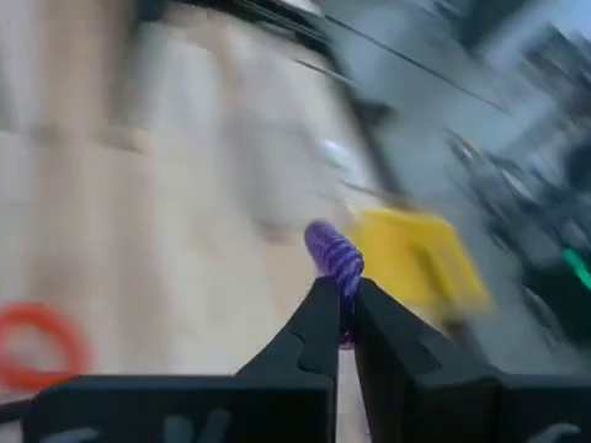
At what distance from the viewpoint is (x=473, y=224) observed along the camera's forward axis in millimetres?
2622

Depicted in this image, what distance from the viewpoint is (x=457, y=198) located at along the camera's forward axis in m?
2.73

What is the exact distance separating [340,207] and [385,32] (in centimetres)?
350.6

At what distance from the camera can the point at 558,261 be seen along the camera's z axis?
2.39 metres

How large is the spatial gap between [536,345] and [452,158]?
1406 millimetres

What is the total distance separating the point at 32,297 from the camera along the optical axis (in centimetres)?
23.7

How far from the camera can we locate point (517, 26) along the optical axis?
285.4 cm

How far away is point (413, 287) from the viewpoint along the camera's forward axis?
0.45 m

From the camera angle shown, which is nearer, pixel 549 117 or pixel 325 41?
pixel 325 41

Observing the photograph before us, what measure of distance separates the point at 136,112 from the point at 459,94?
3.19m

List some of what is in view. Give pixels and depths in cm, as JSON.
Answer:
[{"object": "purple spring keychain", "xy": [335, 256], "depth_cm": 11.1}]

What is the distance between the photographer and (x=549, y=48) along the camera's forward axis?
8.736 ft

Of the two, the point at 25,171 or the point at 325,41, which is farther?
the point at 325,41

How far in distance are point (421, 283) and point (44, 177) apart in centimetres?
38.3

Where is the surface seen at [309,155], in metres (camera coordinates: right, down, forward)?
(0.017, -0.079, 0.480)

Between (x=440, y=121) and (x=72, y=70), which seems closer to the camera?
(x=72, y=70)

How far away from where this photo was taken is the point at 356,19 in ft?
11.27

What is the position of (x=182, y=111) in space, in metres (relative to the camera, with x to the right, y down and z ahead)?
(-0.110, -0.108, 0.397)
